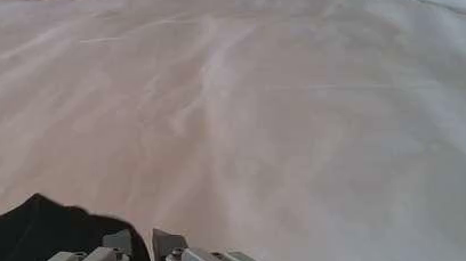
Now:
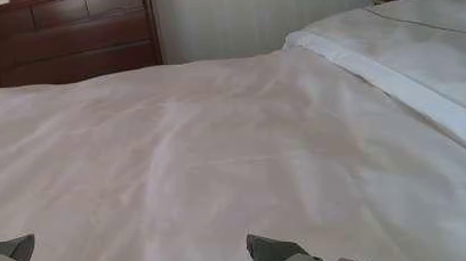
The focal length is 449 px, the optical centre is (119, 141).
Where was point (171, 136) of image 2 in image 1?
[224, 53]
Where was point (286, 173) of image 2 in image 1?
[416, 107]
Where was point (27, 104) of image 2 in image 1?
[21, 10]
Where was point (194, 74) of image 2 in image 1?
out of view
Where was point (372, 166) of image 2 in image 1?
out of view
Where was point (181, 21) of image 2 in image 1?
out of view
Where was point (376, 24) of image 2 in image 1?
out of view
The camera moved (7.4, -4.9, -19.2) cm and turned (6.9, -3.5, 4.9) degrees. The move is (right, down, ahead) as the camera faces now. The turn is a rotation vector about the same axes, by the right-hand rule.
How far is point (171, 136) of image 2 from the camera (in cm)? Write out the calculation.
Match in image 1: (224, 53)
Lens distortion: small
With the camera's turn undone = (224, 53) rotated by (-6.9, 3.5, -4.9) degrees = (246, 97)
Parallax in x = 246 - 171 = 75 px
Pixels from centre = 246 - 119 = 127 px
Depth = (focal length × move right - pixels from centre × move ahead) / parallax = (449 × 7.4 - 127 × (-19.2)) / 75 = (3322.6 - (-2438.4)) / 75 = 5761 / 75 = 76.8 cm
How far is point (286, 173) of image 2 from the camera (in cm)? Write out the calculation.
Match in image 1: (416, 107)
Lens distortion: small
With the camera's turn undone = (416, 107) rotated by (-6.9, 3.5, -4.9) degrees = (453, 133)
Parallax in x = 453 - 286 = 167 px
Pixels from centre = 453 - 119 = 334 px
Depth = (focal length × move right - pixels from centre × move ahead) / parallax = (449 × 7.4 - 334 × (-19.2)) / 167 = (3322.6 - (-6412.8)) / 167 = 9735.4 / 167 = 58.3 cm
